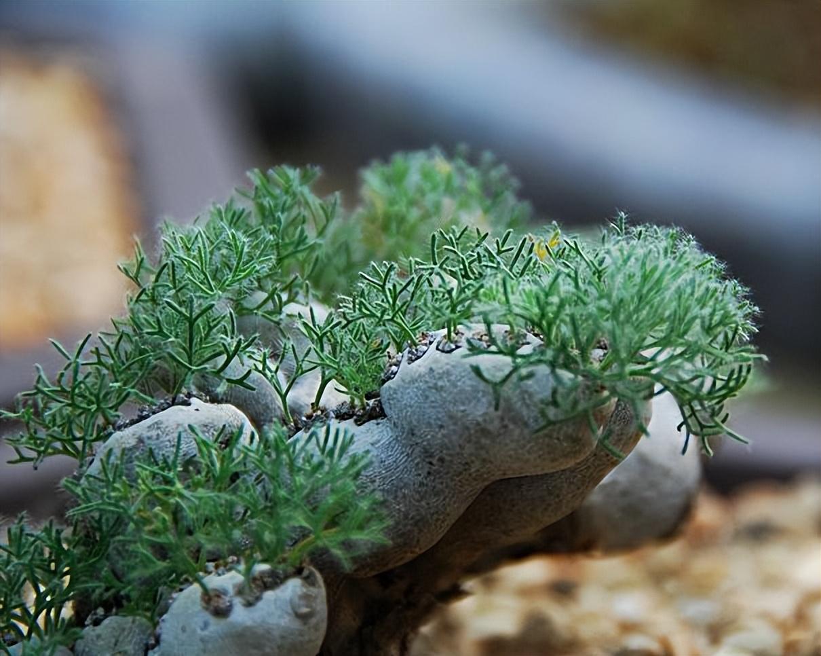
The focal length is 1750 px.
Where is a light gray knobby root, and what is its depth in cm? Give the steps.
Position in the image: (454, 442)
Edge pixels: (324, 570), (554, 375)
Apparent size = sqrt((554 - 324)**2 + (570 - 375)**2) = 302 px
Actual size ~ 6.0 cm
Distance = focal length * actual size / apparent size = 1750 * 6.0 / 302 = 34.8 cm
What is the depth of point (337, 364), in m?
0.367
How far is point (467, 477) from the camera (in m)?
0.357
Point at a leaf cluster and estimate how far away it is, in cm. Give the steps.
Position in the image: (577, 313)
Edge pixels: (360, 284), (761, 356)
Apparent size = sqrt((761 - 360)**2 + (356 - 284)**2) = 407 px
Actual size ~ 8.0 cm
Distance = focal length * actual size / apparent size = 1750 * 8.0 / 407 = 34.4 cm
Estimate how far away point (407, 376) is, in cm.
35.3
